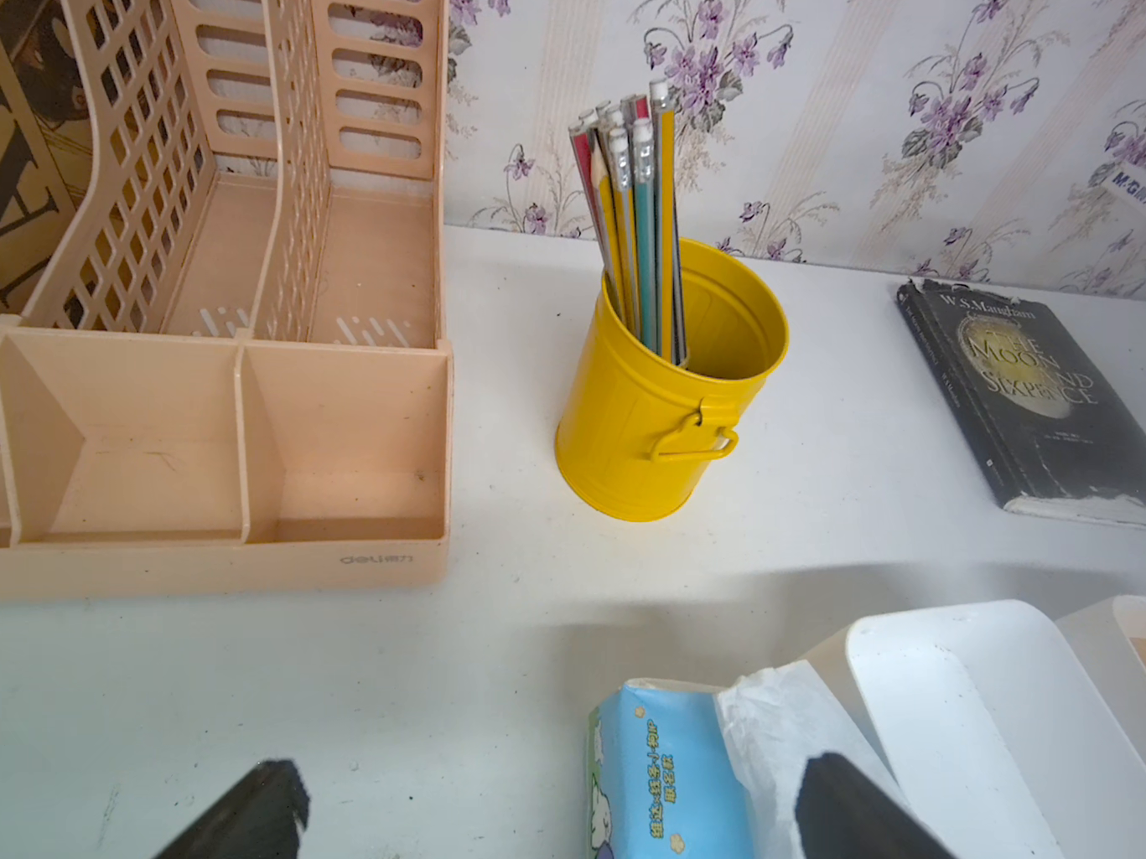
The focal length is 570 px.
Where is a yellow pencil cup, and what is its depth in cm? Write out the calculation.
Position in the image: (651, 416)
Edges: (585, 343), (738, 421)
Size in the image = √((738 - 585)² + (421 - 343)²) = 172 px
Physical size ≈ 8.0 cm
Distance = focal length · physical size / size in the image = 570 · 8.0 / 172 = 26.5 cm
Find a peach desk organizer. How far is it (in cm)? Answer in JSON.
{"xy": [31, 457], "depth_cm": 21.9}
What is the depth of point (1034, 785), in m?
0.281
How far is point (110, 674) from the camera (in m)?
0.236
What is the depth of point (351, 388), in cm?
25.0
